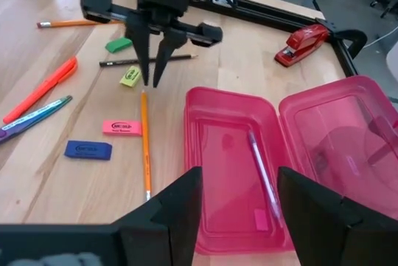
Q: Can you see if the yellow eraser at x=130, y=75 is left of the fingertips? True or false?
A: True.
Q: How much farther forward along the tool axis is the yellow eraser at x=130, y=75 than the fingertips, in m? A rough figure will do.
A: 0.29 m.
